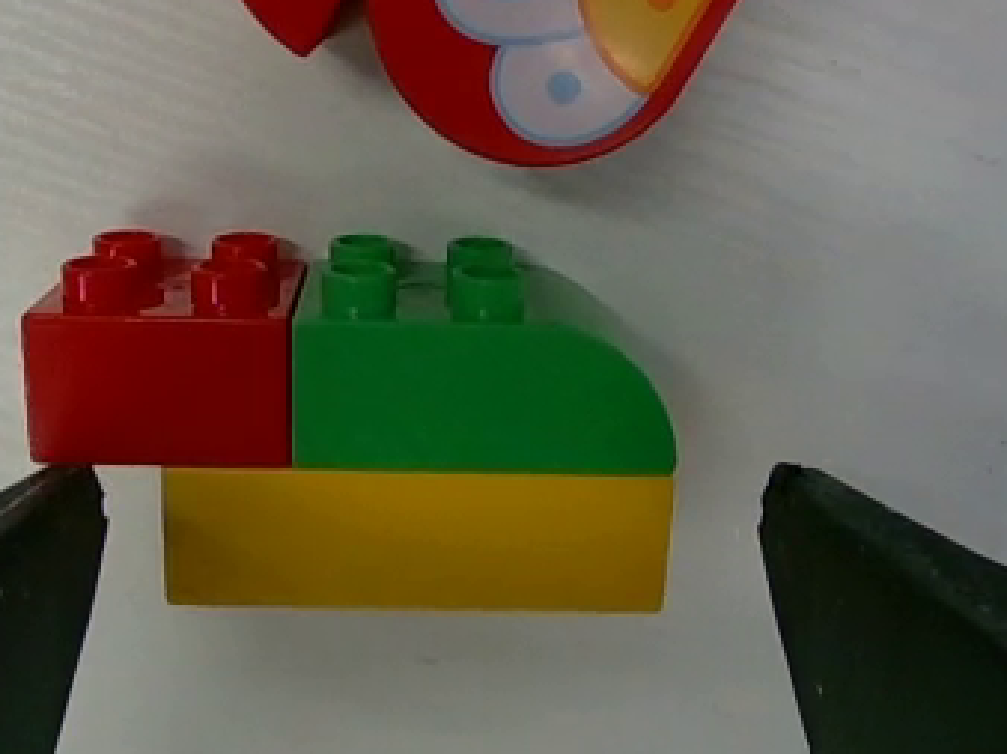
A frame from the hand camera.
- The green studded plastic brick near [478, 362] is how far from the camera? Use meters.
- 0.140m
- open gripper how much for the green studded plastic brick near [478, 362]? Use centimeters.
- 4.0cm
